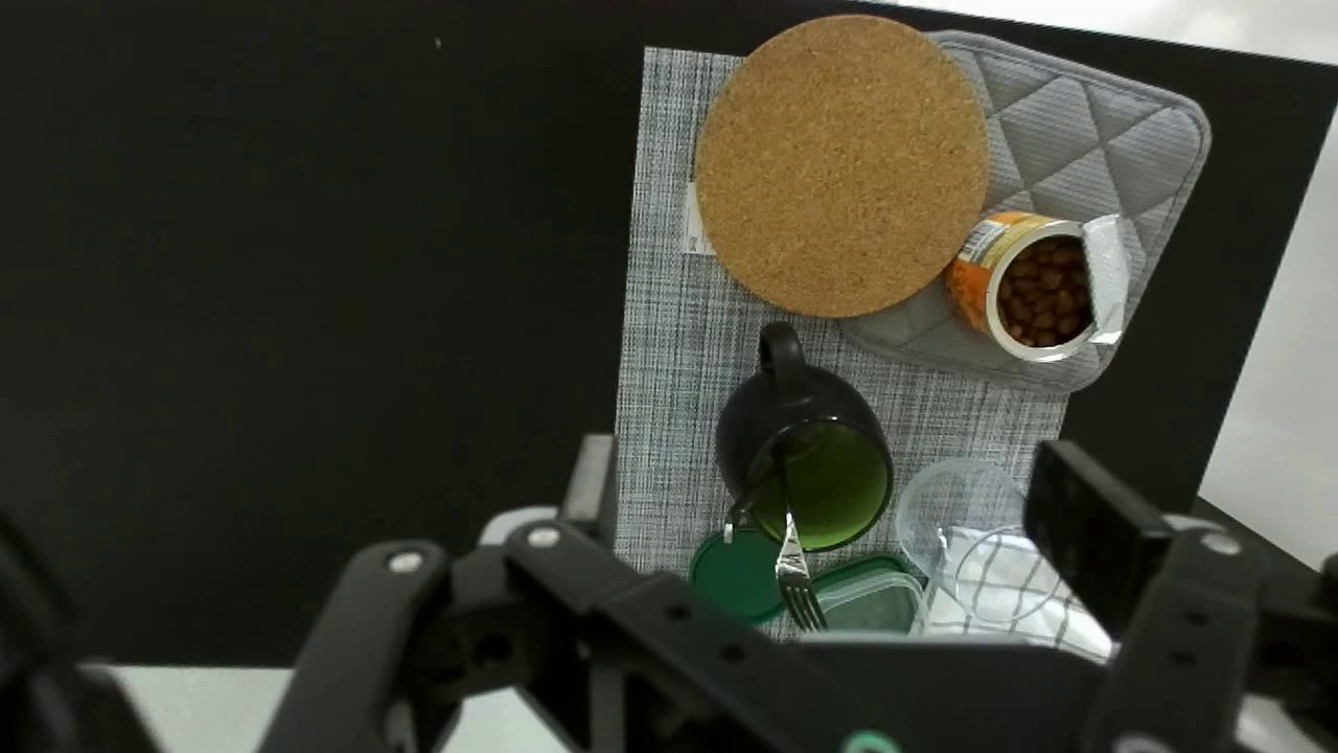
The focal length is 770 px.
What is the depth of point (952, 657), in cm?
9.3
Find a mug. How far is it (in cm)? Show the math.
Location: (797, 416)
Edge pixels: (788, 325), (815, 550)
Size in the image = √((815 - 788)² + (550 - 325)²) = 227 px
Physical size ≈ 13.6 cm
Depth = focal length × physical size / size in the image = 770 × 13.6 / 227 = 46.1 cm
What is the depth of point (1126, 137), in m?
0.48
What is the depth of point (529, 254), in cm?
48.7
